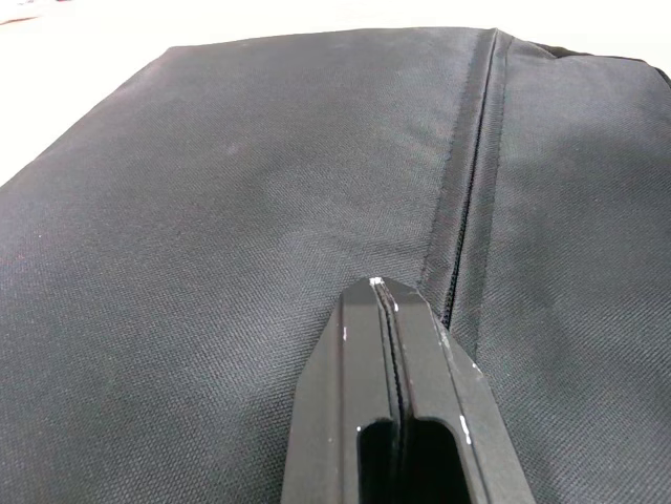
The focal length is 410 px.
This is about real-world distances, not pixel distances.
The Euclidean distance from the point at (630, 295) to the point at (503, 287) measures 29 millimeters.
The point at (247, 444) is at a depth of 78 millimeters.
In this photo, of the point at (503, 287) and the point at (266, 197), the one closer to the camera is the point at (503, 287).
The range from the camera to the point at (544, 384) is 86 millimeters.
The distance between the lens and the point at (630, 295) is 96 millimeters.
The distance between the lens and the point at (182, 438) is 80 millimeters.
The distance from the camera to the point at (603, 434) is 78 millimeters.
